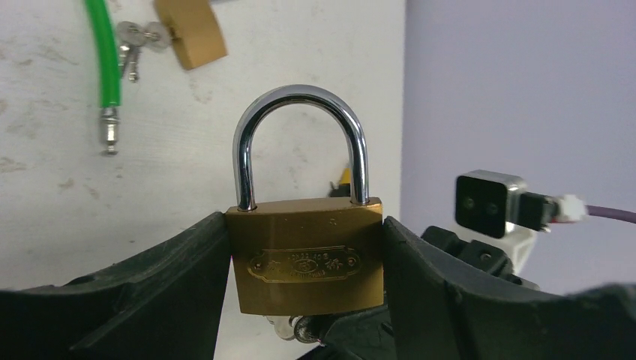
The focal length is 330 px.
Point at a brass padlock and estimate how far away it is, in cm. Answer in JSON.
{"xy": [305, 241], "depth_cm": 13.3}
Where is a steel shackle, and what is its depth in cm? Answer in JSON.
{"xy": [292, 94], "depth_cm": 12.3}
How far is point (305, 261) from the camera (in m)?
0.135
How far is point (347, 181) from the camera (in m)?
0.489
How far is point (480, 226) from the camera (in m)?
0.235
